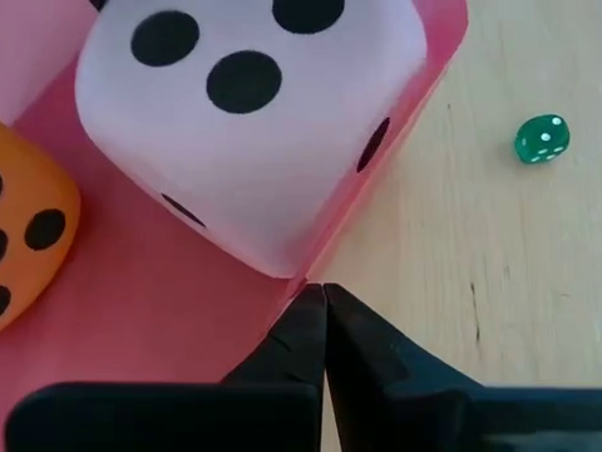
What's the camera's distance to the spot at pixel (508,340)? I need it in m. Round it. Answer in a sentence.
The spot at pixel (508,340) appears at a camera distance of 0.17 m.
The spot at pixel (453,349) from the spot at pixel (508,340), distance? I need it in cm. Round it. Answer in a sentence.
Measured point to point, the spot at pixel (453,349) and the spot at pixel (508,340) are 2 cm apart.
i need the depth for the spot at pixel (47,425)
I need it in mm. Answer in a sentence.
Relative to the camera, the spot at pixel (47,425) sits at a depth of 36 mm.
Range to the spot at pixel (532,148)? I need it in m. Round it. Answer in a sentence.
Relative to the camera, the spot at pixel (532,148) sits at a depth of 0.19 m.
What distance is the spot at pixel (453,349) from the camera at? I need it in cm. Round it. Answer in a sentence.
The camera is separated from the spot at pixel (453,349) by 17 cm.
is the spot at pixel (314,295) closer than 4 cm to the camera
nope
